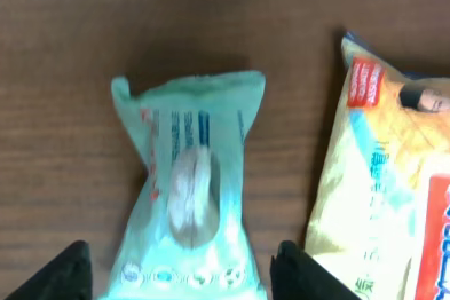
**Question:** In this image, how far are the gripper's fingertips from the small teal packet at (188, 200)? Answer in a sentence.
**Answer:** The gap is 0.064 m.

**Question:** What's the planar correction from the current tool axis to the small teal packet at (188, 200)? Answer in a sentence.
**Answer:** Shift 0.005 m right and 0.024 m down.

